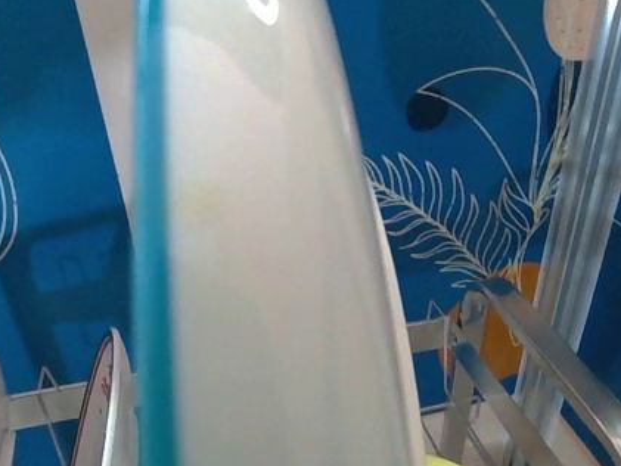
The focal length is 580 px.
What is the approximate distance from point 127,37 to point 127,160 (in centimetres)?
8.5

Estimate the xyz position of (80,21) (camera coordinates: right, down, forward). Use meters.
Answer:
(-0.145, -0.133, 0.388)

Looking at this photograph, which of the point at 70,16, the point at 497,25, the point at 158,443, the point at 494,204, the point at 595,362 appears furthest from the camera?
the point at 595,362

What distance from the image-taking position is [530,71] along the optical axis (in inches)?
18.36

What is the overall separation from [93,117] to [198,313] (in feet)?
1.309

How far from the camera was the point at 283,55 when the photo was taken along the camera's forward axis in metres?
0.063

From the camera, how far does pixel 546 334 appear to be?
1.095ft

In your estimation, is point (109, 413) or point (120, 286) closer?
point (109, 413)

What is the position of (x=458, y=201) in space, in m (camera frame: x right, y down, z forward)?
(0.132, -0.028, 0.512)

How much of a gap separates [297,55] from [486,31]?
42.5 cm

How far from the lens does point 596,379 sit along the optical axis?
0.297 metres

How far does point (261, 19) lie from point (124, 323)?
0.473 metres

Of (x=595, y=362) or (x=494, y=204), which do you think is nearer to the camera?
(x=494, y=204)

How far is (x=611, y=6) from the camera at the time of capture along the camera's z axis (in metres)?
0.439

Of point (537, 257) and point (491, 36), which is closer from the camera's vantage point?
point (491, 36)

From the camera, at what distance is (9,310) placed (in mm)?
472

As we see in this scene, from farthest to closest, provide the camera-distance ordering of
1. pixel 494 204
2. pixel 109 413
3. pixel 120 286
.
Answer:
pixel 494 204, pixel 120 286, pixel 109 413

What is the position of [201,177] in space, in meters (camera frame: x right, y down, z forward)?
(-0.010, -0.005, 0.056)

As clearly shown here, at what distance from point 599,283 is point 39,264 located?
0.494 metres

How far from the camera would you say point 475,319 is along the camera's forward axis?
0.421 meters

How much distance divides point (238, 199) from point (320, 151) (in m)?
0.011

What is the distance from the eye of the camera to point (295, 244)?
5.6cm

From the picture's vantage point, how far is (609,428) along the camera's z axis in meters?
0.269
